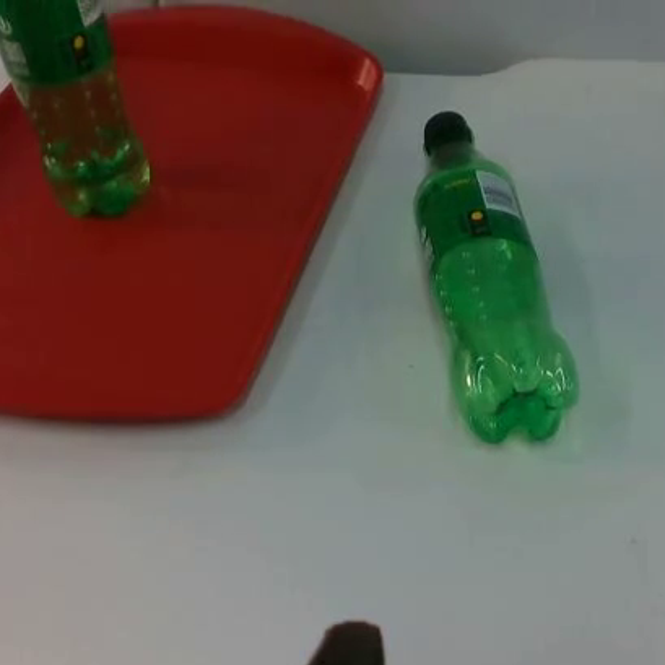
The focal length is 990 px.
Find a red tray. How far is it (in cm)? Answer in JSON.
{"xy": [142, 316], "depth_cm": 56.2}
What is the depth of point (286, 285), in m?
0.568
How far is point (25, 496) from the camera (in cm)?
48.8
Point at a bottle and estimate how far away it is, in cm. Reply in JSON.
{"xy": [514, 374], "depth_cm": 46.9}
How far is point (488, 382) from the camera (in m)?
0.472
